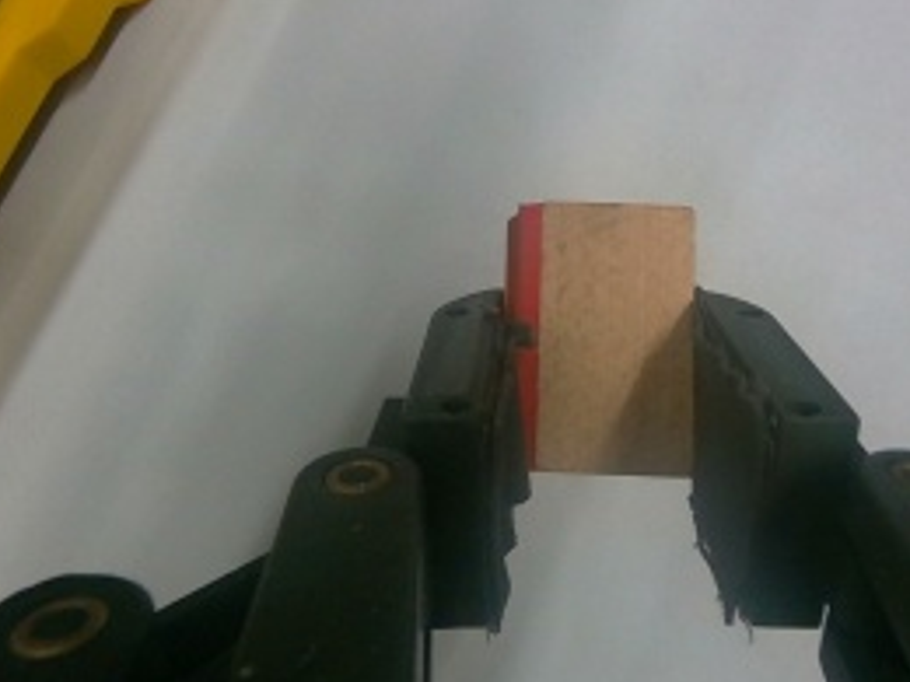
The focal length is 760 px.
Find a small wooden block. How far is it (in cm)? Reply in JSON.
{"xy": [614, 361], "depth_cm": 8.5}
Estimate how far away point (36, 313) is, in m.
0.192
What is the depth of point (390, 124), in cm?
19.7
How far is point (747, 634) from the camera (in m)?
0.170
